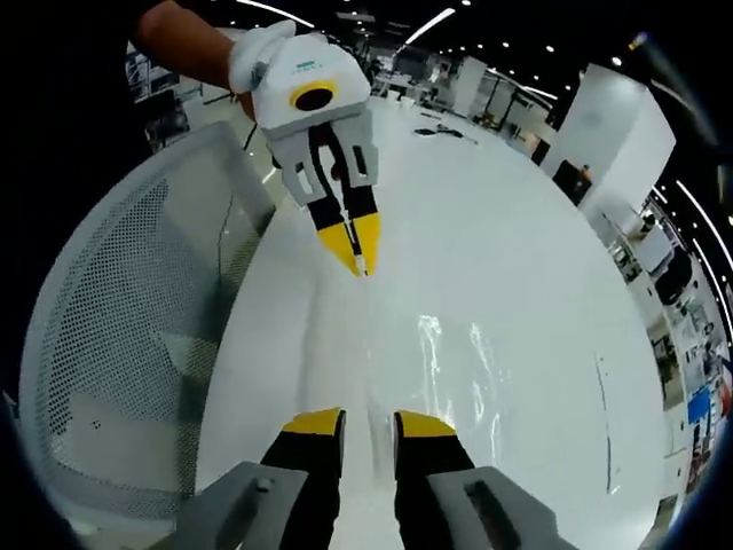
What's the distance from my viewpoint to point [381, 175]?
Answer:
0.442 m
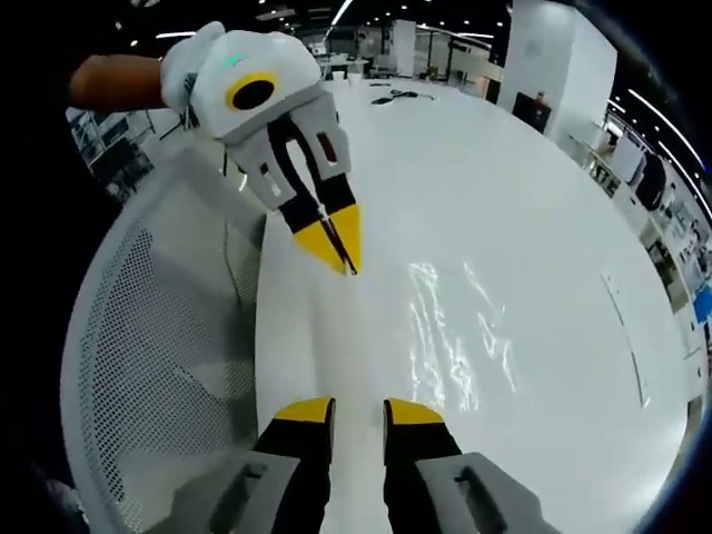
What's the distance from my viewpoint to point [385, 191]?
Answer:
0.336 m
